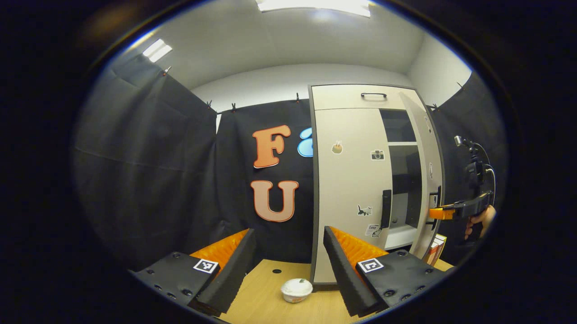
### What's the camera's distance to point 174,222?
49.6 centimetres.

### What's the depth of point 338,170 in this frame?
46.5 centimetres.

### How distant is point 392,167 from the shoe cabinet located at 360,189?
47.8 centimetres.

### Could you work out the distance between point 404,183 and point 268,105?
118.5 centimetres.

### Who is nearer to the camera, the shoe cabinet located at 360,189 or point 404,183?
The shoe cabinet located at 360,189.

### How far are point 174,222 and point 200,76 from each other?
264.8 centimetres.

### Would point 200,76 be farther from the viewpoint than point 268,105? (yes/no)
Yes.

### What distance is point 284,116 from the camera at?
105.9 centimetres.

